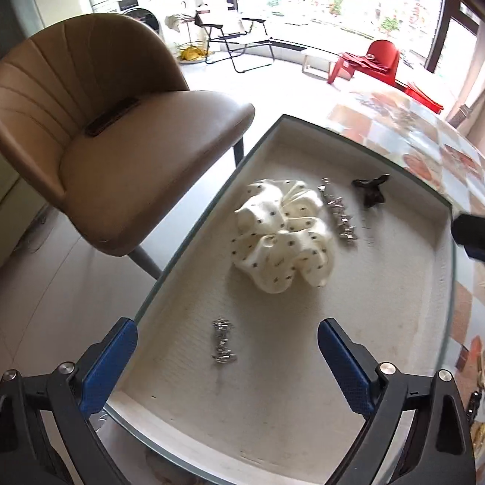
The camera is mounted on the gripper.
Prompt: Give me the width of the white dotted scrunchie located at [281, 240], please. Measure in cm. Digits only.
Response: 6.9

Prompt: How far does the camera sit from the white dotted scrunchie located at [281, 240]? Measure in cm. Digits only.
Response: 12.7

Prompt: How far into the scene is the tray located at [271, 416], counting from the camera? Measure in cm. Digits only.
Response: 12.9

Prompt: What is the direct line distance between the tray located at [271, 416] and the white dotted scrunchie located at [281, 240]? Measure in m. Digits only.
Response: 0.120

